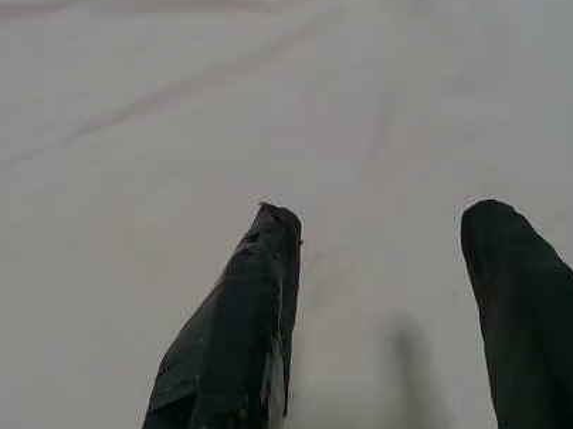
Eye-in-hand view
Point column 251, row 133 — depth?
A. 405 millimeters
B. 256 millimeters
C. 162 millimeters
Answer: B
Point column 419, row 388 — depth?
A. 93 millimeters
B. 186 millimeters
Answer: B
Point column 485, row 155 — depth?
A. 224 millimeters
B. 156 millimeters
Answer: A
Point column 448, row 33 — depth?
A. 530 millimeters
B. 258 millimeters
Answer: B
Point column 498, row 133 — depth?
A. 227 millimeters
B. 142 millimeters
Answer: A
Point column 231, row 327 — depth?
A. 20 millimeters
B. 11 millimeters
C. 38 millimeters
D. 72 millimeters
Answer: D
